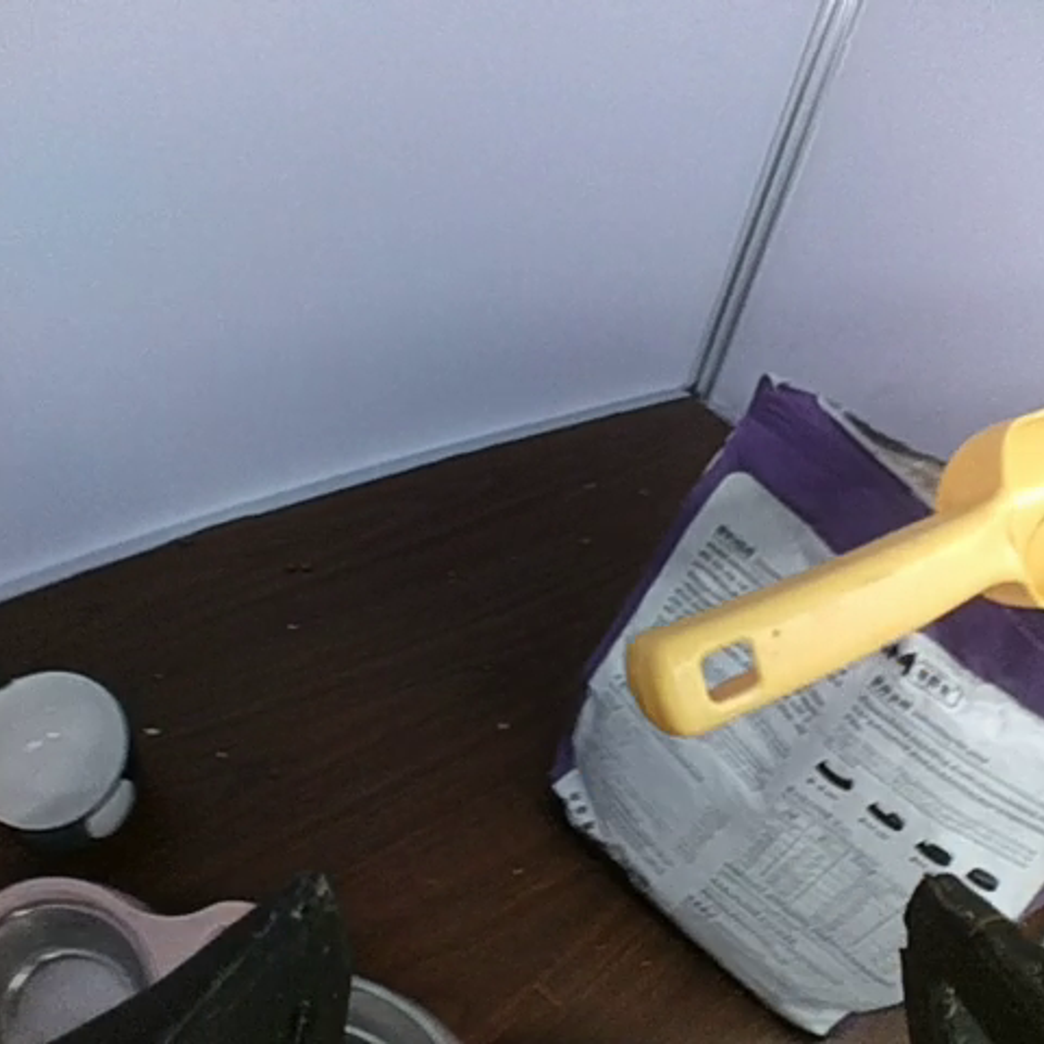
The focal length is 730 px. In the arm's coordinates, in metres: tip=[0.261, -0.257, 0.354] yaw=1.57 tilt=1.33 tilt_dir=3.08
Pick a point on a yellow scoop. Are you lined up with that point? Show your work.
Yellow scoop: at (1038, 483)
Going straight down, the gripper lands: below the image
Offset right in the image ≈ 0.133 m
Offset up in the image ≈ 0.137 m
Image right, in the arm's axes = (cos(yaw), sin(yaw)) = (cos(1.57), sin(1.57)) = (0.001, 1.000)
Image up, in the arm's axes = (-sin(yaw), cos(yaw)) = (-1.000, 0.001)
Move = offset right × image right + offset up × image up = 0.133 × (0.001, 1.000) + 0.137 × (-1.000, 0.001) = (-0.137, 0.133) m
Target = tip + move = (0.261, -0.257) + (-0.137, 0.133) = (0.124, -0.124) m
Distance to move = √((-0.137)² + 0.133²) = 0.191 m
Lined up (within 0.02 m)? 0.191 ≥ 0.02, so no
